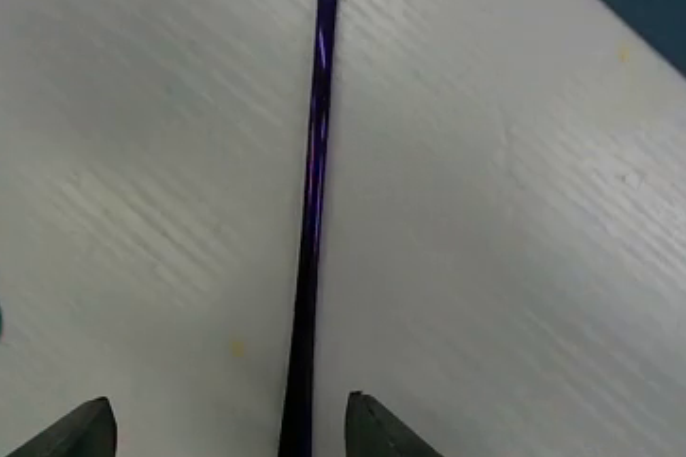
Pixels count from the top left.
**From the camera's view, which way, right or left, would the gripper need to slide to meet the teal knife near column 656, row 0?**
Right

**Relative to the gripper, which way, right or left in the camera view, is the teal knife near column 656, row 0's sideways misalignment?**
Right

